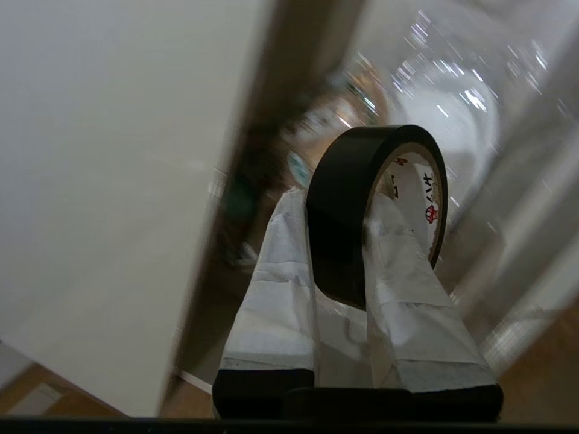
From the lens, the black tape roll near (340,209) is about 0.117 m away.
From the lens, pixel (461,264) is about 0.433 m away.
From the lens, pixel (263,209) is about 0.492 m away.
From the lens, pixel (405,111) is about 0.421 m away.
From the lens, pixel (464,257) is about 0.428 m away.
From the lens, pixel (414,119) is about 0.415 m away.
The distance between the lens and pixel (434,185) is 0.169 m.
The depth of pixel (140,408) is 0.429 m.
